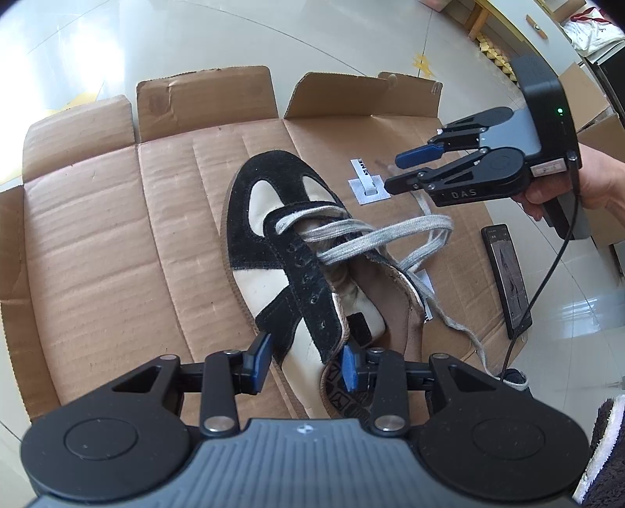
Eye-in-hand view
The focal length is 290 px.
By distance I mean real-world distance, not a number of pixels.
**Question:** Measure how far the point at (x=222, y=339) and the point at (x=304, y=468) are from each other. Reply in plain English.
**Answer:** 173 mm or so.

**Question:** how far is it the point at (x=278, y=207) to the point at (x=302, y=429)
Reply in plain English.
**Answer:** About 158 mm, straight-line.

**Question:** Where along the depth axis is the point at (x=278, y=207), counting from the camera? Reply in plain English.
**Answer:** About 193 mm.

**Question:** how far between the point at (x=188, y=275) and the point at (x=534, y=172)
Reply in plain English.
**Answer:** approx 282 mm

**Question:** hey which is further back, the point at (x=304, y=468) or the point at (x=439, y=305)
Reply in plain English.
**Answer:** It would be the point at (x=439, y=305).

**Question:** How far does the point at (x=188, y=275) lie from the point of view of this shot? Reply in plain English.
**Answer:** 211 mm from the camera.

**Question:** Looking at this photo, what's the depth of the point at (x=302, y=429)? Reply in plain English.
**Answer:** Roughly 56 mm.

